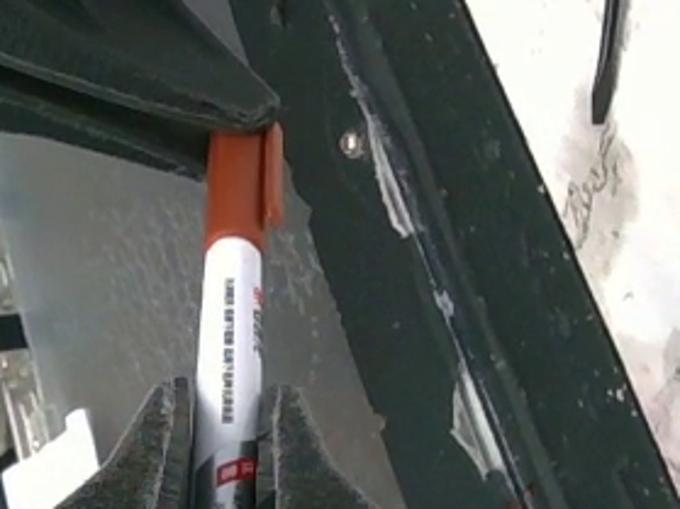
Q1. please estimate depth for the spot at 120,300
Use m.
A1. roughly 0.608 metres

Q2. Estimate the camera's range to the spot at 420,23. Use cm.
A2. roughly 37.7 centimetres

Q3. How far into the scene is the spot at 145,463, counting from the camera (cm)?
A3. roughly 10.6 centimetres

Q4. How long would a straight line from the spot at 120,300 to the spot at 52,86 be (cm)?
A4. roughly 44.7 centimetres

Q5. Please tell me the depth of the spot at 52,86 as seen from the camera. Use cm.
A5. roughly 17.4 centimetres

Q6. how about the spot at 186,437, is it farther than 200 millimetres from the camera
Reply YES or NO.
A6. NO

